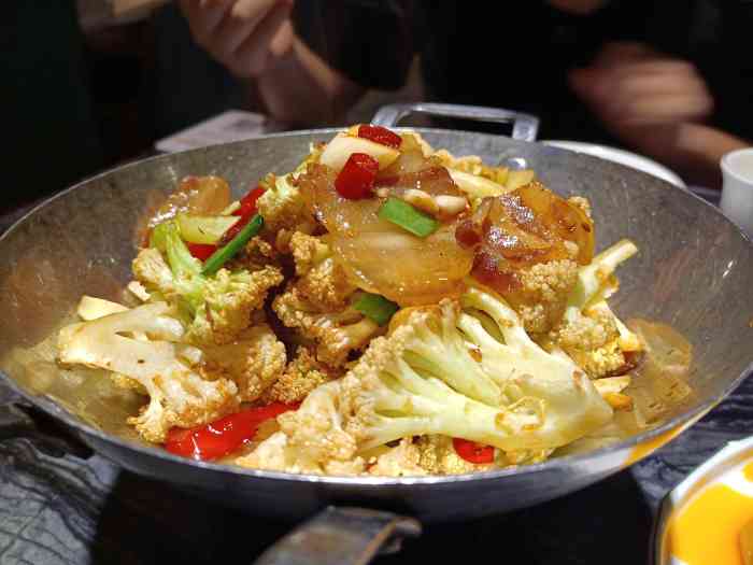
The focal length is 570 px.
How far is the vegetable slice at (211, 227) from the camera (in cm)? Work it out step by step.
Edges: (175, 219), (238, 221)
Physical span ~ 2.7 cm
Span in pixels = sqrt((238 - 175)**2 + (221 - 219)**2) = 63 px
Depth = focal length * physical span / span in pixels = 570 * 2.7 / 63 = 24.4 cm
